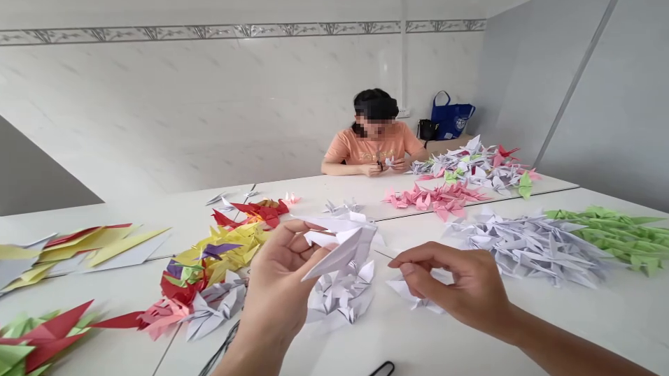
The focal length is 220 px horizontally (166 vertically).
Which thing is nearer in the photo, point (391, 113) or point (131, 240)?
point (131, 240)

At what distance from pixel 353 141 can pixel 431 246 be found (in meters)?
1.149

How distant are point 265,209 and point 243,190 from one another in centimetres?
40.4

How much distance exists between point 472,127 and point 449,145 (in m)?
0.425

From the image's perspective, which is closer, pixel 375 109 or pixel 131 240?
pixel 131 240

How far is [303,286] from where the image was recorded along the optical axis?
164mm

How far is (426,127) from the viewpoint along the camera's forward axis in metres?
2.089

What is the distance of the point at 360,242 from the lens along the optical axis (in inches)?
6.88

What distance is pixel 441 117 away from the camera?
2.034 meters

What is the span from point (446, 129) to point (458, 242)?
188.3cm

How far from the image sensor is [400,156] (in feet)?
4.224

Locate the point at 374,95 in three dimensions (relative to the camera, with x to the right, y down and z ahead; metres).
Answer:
(0.182, -0.531, 1.040)

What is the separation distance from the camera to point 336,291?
403 mm

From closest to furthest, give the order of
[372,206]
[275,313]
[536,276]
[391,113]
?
[275,313] < [536,276] < [372,206] < [391,113]

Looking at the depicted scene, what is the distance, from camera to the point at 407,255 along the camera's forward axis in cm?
17.4

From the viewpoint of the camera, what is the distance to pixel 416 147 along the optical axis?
49.12 inches

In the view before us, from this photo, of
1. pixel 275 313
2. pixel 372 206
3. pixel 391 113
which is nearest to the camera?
pixel 275 313

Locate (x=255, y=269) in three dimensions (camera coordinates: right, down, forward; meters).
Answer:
(-0.066, 0.091, 0.187)

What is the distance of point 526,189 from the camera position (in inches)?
26.78

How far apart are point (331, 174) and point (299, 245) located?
101.6 centimetres

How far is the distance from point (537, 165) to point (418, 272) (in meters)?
1.923

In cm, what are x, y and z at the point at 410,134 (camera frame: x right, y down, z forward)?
(42.3, -39.2, 124.8)
